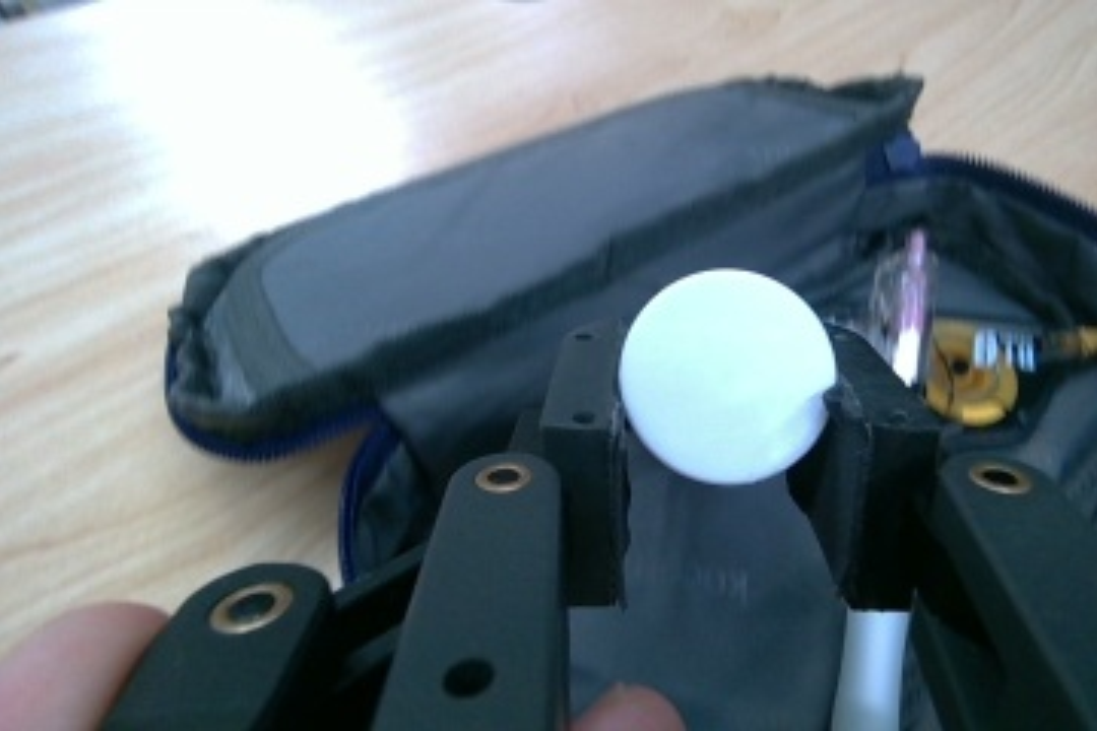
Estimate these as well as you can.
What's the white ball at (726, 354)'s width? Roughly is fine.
1 inch.

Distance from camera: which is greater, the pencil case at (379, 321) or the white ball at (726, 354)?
The pencil case.

